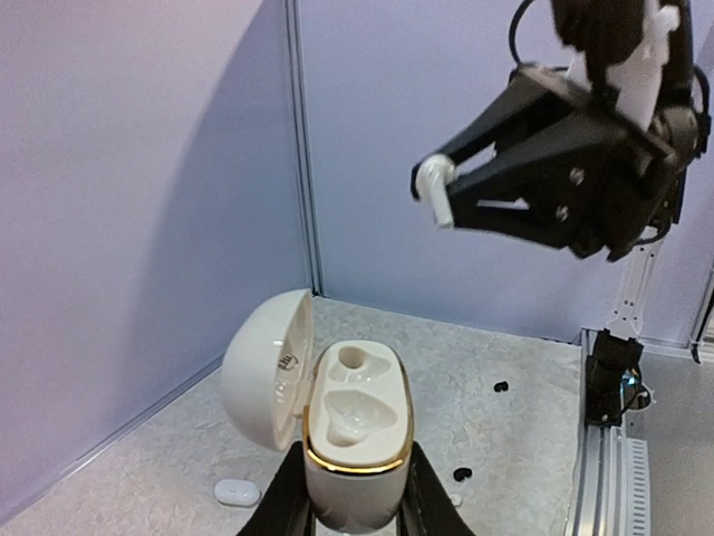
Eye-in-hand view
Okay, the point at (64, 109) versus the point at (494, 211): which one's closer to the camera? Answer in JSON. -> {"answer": "point at (494, 211)"}
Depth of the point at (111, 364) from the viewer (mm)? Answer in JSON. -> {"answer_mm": 572}
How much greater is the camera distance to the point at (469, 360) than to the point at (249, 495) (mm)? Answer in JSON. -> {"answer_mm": 286}
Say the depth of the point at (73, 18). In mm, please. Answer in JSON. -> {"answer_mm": 402}
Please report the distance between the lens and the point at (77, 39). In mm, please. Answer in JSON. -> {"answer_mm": 423}
